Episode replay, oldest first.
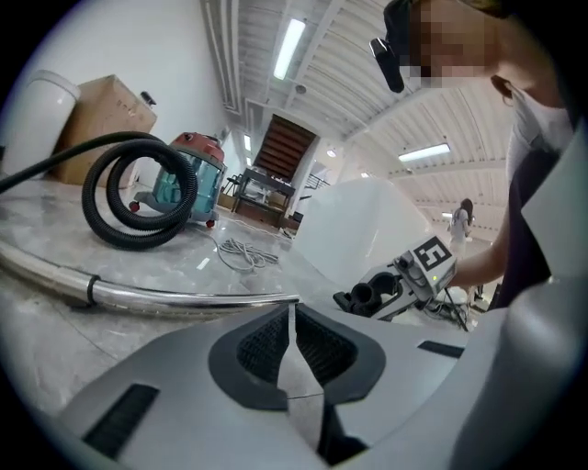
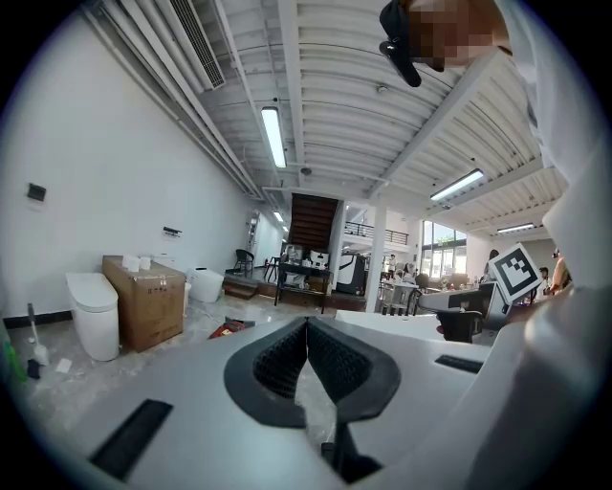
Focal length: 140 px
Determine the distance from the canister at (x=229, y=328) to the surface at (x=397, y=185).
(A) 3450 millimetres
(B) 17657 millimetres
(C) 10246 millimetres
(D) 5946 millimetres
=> A
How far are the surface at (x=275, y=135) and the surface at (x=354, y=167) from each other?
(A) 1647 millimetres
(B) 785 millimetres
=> A
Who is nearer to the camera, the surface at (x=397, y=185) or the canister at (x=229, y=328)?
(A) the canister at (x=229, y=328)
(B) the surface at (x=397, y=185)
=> A
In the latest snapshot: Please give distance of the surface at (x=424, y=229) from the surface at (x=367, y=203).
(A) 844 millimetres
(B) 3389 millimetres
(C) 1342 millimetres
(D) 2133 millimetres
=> B
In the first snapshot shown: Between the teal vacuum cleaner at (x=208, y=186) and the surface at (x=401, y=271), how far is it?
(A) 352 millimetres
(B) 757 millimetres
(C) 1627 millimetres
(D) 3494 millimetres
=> B
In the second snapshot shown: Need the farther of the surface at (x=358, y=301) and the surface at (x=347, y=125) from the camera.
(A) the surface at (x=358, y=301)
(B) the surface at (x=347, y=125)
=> A
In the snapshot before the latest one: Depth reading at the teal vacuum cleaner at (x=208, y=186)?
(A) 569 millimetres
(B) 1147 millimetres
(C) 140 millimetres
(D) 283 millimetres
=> A
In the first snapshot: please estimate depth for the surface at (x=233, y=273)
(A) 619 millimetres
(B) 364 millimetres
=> B
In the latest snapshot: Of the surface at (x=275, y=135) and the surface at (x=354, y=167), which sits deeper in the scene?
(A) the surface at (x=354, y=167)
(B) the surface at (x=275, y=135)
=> A
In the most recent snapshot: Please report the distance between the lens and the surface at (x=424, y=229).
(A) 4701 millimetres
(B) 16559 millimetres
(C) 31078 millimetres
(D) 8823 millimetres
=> A
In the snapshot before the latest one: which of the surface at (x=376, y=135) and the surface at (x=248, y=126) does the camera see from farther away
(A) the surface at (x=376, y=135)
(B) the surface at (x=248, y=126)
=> B
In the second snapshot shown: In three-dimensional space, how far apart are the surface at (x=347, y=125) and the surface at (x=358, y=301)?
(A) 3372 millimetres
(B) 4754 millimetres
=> A
